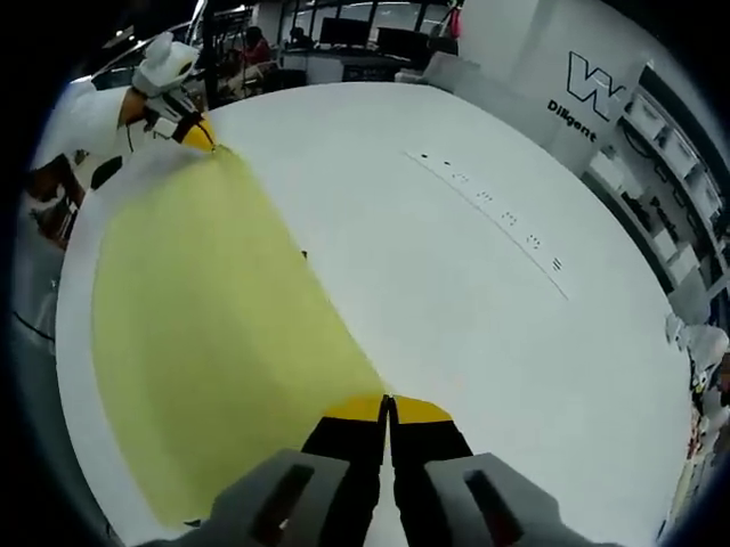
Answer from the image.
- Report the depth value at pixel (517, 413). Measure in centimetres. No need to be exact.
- 14 centimetres
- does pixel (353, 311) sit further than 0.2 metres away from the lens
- no
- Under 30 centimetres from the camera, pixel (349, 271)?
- yes
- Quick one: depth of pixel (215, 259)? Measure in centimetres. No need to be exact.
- 16 centimetres
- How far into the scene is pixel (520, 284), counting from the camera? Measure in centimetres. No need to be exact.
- 21 centimetres
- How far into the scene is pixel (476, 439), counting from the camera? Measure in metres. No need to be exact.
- 0.13 metres
